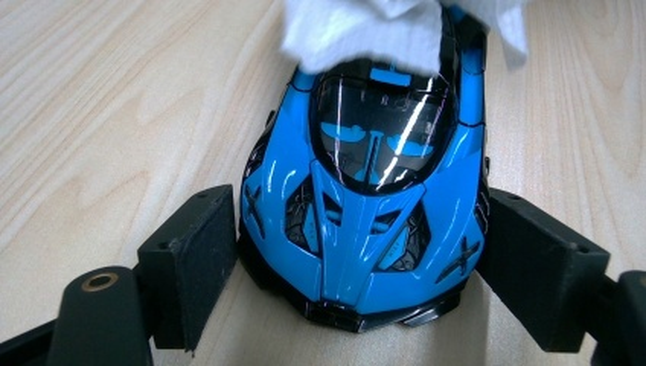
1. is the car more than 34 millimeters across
yes
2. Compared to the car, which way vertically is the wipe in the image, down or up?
up
